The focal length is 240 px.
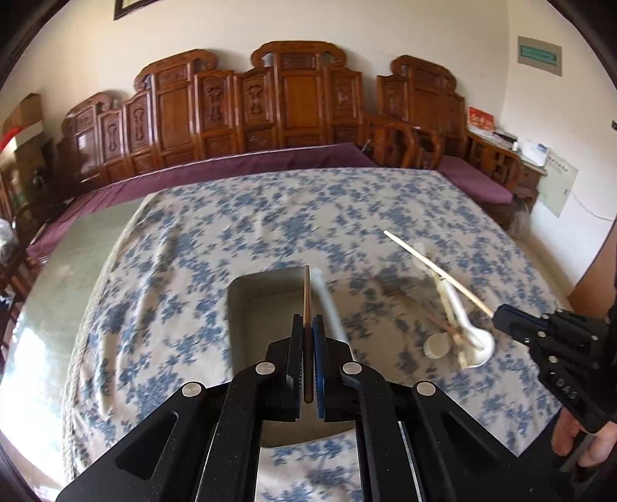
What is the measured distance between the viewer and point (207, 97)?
0.968 m

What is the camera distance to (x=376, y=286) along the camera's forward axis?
1.179ft

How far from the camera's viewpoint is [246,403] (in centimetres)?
6.3

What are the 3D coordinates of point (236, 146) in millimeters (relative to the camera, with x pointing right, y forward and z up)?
(-392, 1140, 632)

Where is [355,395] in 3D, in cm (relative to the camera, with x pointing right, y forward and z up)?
(1.6, 7.0, -4.5)

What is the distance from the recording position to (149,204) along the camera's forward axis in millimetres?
549

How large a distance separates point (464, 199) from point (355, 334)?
1.959 feet

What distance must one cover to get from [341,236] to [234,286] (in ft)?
0.762

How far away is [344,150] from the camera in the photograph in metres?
1.123

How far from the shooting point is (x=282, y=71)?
3.153 ft

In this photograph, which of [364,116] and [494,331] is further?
[364,116]

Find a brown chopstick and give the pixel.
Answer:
(307,294)

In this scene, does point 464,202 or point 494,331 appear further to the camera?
point 464,202

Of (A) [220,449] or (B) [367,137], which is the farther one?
(B) [367,137]

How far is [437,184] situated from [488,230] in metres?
0.249

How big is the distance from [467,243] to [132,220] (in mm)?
823

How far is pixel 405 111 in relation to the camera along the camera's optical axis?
3.758ft

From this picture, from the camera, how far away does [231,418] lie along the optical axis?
56 mm
